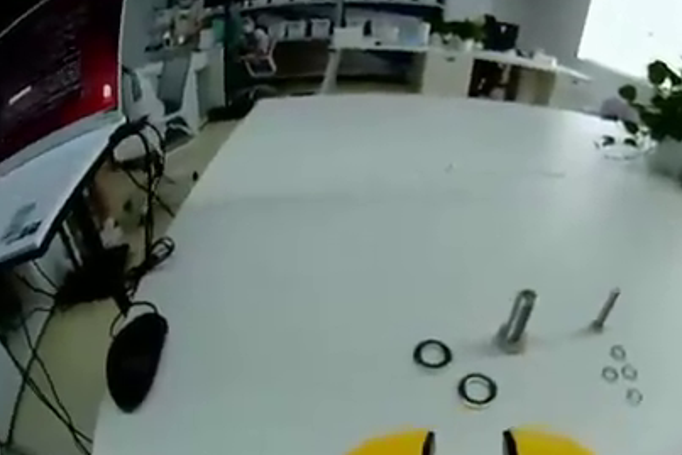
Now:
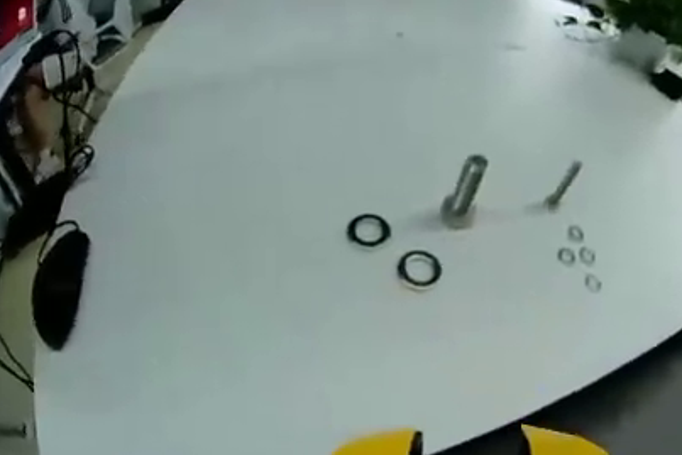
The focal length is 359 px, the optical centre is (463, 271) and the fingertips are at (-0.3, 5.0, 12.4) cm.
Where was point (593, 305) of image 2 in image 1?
[635, 417]
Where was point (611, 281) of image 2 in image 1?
[653, 393]
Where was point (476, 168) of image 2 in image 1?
[526, 301]
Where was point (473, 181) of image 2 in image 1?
[524, 313]
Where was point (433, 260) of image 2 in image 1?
[489, 382]
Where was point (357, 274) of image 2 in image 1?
[422, 394]
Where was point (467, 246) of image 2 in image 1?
[521, 369]
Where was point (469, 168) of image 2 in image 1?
[520, 301]
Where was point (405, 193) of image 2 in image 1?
[464, 322]
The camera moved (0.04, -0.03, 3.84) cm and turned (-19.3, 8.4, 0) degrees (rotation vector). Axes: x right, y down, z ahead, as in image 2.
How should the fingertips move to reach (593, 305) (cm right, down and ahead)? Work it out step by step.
Same point in image 1: (635, 417)
Lens distortion: too large to triangulate
Depth by eye ~ 31.2 cm
Right of the camera ~ 11.9 cm
Down from the camera ~ 3.1 cm
Offset = (right, down, depth) - fingertips = (11.9, 3.1, 31.2) - (-0.3, 5.0, 12.4) = (12.2, -1.9, 18.8) cm
Is that point where the fingertips would close? no
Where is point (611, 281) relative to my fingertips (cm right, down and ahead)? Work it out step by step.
Same point in image 1: (653, 393)
Lens distortion: too large to triangulate
Depth by eye ~ 33.4 cm
Right of the camera ~ 14.7 cm
Down from the camera ~ 1.0 cm
Offset = (right, down, depth) - fingertips = (14.7, 1.0, 33.4) - (-0.3, 5.0, 12.4) = (15.0, -4.0, 21.0) cm
Is that point where the fingertips would close? no
